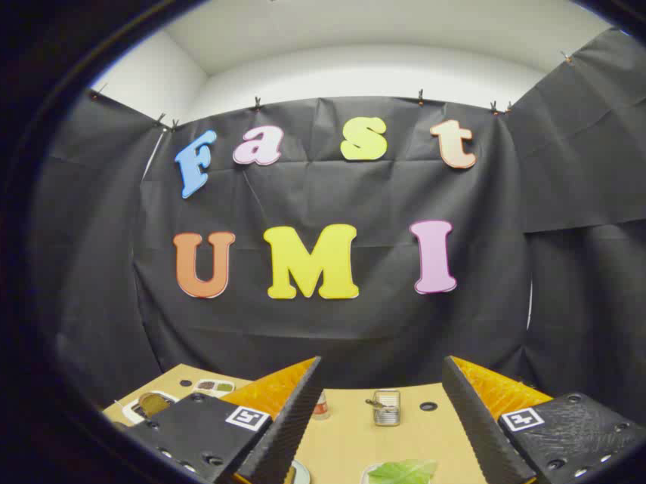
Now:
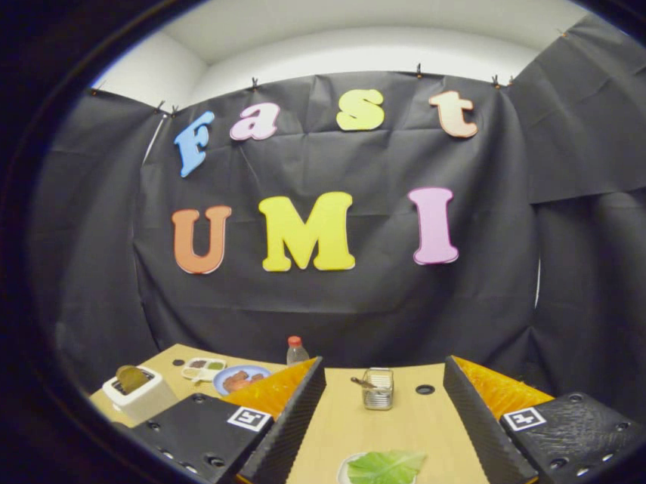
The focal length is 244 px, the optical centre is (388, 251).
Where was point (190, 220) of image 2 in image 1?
[192, 244]
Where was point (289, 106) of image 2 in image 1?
[293, 131]
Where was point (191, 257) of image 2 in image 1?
[194, 281]
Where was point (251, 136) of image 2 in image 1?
[255, 161]
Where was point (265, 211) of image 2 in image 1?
[270, 240]
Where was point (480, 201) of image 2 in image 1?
[477, 232]
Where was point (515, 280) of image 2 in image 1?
[509, 305]
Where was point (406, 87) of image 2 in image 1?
[408, 114]
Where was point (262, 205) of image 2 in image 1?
[267, 234]
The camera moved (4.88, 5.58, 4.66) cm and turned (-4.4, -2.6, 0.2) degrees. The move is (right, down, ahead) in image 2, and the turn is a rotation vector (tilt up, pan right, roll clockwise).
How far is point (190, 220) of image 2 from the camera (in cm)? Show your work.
Same point in image 1: (192, 244)
Lens distortion: too large to triangulate
Depth ≈ 77.0 cm
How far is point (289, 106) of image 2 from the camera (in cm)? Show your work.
Same point in image 1: (293, 131)
Lens distortion: too large to triangulate
Depth ≈ 80.9 cm
